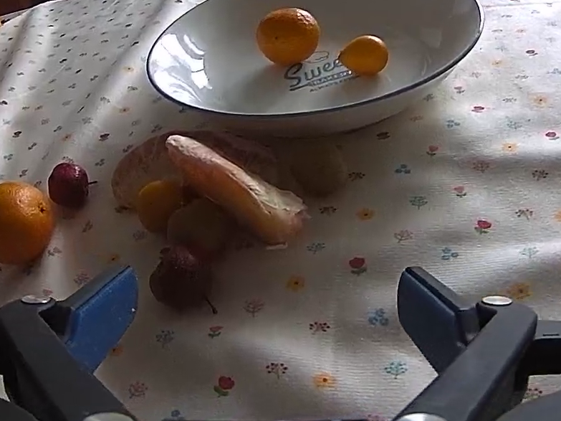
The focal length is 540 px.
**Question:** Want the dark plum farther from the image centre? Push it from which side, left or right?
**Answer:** right

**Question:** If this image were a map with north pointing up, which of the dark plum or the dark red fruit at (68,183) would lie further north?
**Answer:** the dark red fruit

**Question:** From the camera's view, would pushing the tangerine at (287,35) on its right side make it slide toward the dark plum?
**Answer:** yes

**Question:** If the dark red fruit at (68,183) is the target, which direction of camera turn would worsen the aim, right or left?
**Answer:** right

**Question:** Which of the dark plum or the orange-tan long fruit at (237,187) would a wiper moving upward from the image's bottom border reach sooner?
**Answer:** the dark plum

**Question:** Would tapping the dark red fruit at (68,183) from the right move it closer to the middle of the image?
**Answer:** no

